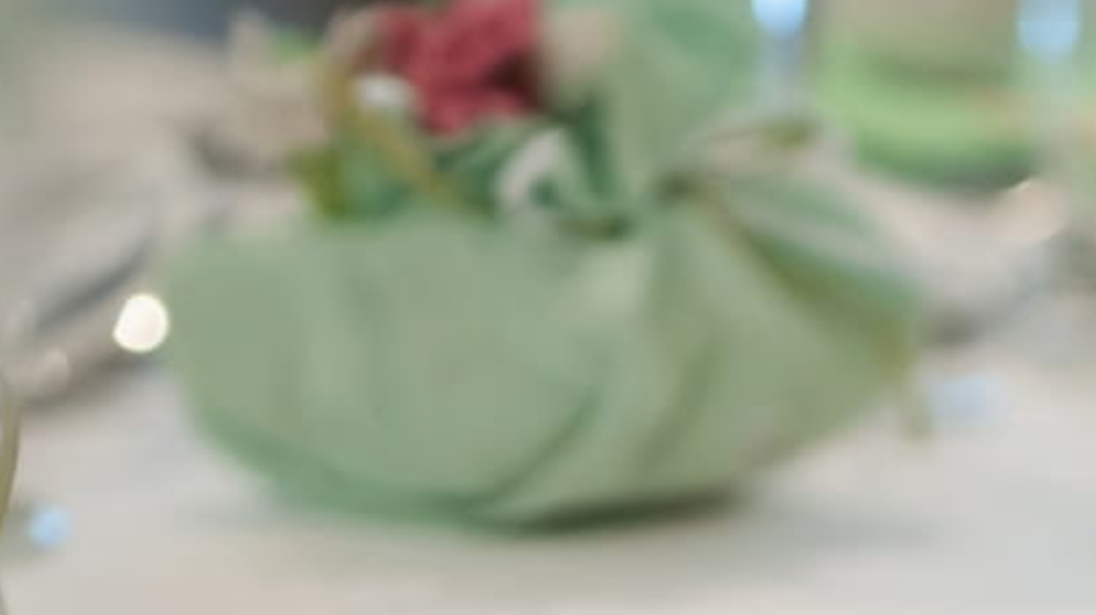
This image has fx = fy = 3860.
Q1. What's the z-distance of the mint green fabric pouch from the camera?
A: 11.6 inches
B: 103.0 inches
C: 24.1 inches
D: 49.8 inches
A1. C

